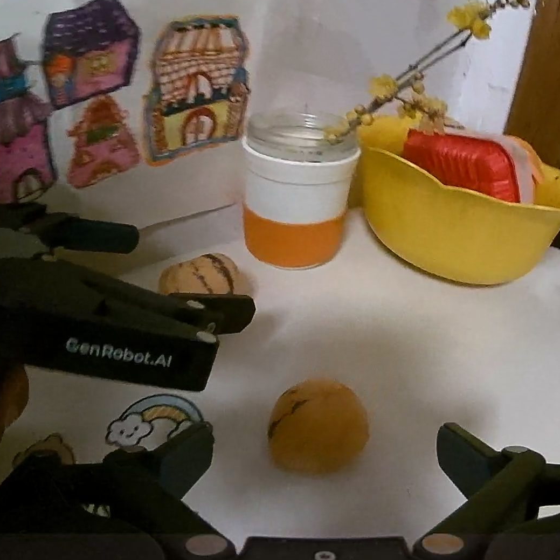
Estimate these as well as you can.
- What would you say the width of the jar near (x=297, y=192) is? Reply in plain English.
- 0.076 m
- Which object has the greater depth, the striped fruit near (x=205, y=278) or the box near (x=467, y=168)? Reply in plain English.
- The box is the more distant one.
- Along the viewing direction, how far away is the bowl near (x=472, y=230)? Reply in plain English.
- The depth is 0.255 m.
